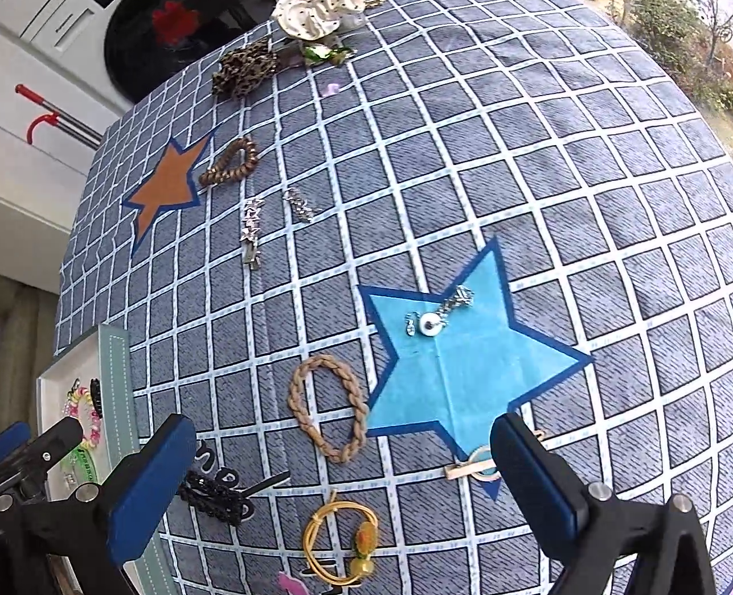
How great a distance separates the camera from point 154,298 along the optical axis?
0.907ft

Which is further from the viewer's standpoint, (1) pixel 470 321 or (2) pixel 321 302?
(2) pixel 321 302

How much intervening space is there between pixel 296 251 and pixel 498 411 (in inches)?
6.38

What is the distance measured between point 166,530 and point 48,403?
268 millimetres

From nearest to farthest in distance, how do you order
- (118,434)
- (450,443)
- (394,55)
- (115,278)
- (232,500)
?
(450,443) < (232,500) < (118,434) < (394,55) < (115,278)

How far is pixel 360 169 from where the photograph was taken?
23.7 cm

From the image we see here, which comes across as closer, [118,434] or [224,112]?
[118,434]

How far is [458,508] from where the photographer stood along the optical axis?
0.157 m

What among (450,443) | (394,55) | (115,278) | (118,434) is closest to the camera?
(450,443)

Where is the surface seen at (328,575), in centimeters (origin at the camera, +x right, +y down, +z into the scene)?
(-1.9, 16.0, 15.5)

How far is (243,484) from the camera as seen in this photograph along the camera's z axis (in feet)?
0.654

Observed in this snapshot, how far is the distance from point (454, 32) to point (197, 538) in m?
0.481

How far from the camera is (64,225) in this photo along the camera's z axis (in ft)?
2.167

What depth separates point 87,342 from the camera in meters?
0.269

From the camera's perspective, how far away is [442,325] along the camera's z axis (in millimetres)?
187

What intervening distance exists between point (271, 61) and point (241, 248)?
0.198 meters

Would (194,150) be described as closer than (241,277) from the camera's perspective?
No

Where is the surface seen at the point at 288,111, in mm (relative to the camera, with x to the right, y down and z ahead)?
(-69, -173, 285)

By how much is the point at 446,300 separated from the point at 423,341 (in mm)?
26

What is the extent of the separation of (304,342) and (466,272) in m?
0.105

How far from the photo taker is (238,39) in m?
0.390

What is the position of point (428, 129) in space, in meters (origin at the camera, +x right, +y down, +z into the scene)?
(0.046, -0.121, 0.229)

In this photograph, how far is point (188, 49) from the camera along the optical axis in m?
0.684
